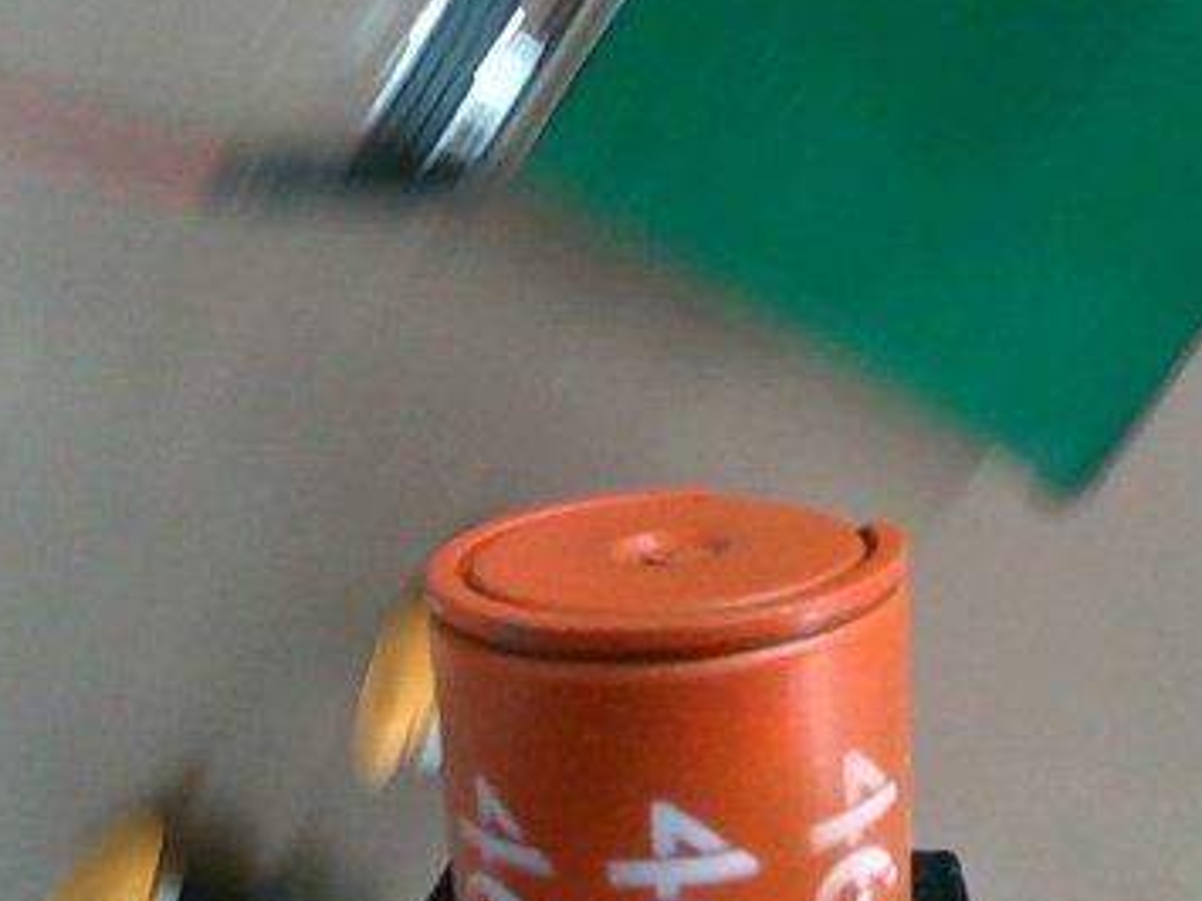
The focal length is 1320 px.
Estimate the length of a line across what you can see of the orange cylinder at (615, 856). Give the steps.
True span ≈ 4.2 cm
Endpoints: (451, 858), (908, 853)
Apparent span = √((908 - 451)² + (858 - 853)²) = 457 px
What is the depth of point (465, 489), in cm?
33.5
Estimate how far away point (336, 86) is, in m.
0.289
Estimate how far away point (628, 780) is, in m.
0.106
